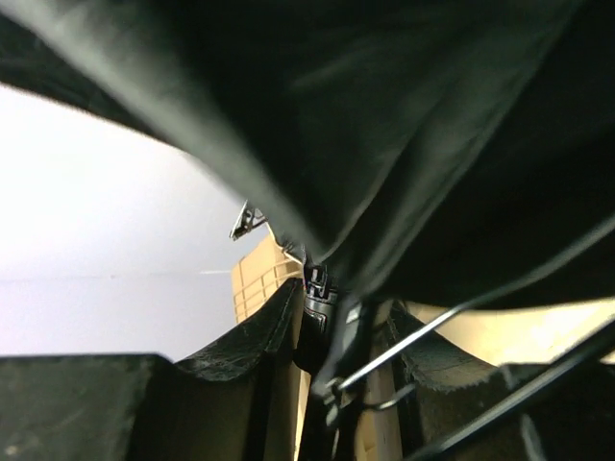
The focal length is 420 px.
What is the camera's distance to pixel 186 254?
903 millimetres

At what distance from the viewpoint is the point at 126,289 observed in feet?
3.00

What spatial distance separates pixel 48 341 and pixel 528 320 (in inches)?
32.63

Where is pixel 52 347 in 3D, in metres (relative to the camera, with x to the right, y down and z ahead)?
(-0.478, 0.220, 0.810)

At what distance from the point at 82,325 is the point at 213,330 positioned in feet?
0.84

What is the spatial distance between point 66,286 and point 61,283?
1.2cm

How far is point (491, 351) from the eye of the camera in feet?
1.68

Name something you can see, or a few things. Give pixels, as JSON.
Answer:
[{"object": "black fitting", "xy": [315, 322]}]

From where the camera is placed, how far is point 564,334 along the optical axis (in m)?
0.43

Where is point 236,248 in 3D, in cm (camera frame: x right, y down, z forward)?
(-15.3, 3.9, 93.1)

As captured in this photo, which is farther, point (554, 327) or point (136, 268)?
point (136, 268)

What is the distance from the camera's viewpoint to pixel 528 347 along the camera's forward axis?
469 mm

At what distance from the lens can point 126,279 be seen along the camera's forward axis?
3.032 feet

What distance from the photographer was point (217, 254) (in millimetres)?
941

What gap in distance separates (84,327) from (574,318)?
84.4 centimetres

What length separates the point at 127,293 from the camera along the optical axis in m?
0.91
